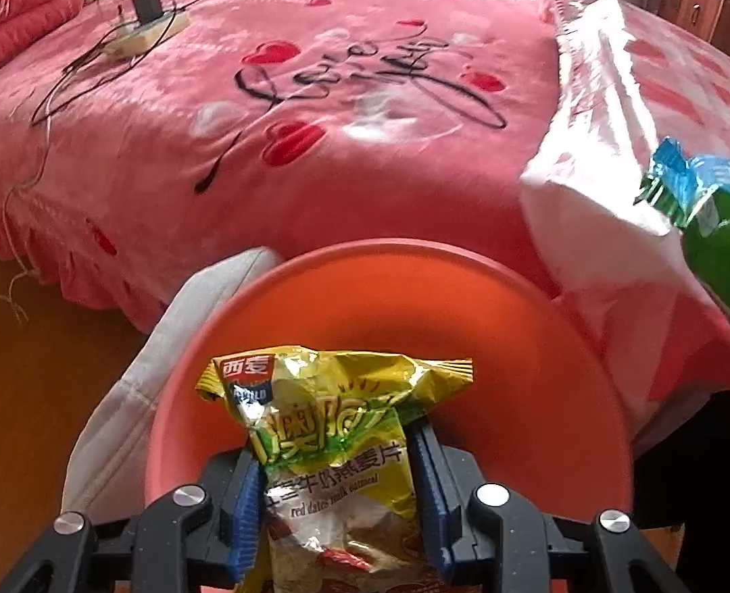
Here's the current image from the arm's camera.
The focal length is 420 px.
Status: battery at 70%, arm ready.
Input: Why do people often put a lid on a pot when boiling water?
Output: A lid keeps the heat in, so the water boils sooner.
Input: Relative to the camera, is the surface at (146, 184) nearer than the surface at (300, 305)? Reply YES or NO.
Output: NO
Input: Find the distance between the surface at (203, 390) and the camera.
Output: About 10.6cm
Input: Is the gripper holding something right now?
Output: Yes, a yellow packet.
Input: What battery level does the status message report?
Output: It reports 70%.
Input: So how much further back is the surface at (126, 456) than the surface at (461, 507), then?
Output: About 10.5cm
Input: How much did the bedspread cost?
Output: The photo can't tell me that.
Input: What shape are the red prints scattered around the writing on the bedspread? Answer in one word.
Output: Hearts
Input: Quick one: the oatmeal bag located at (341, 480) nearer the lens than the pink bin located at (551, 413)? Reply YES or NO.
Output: YES
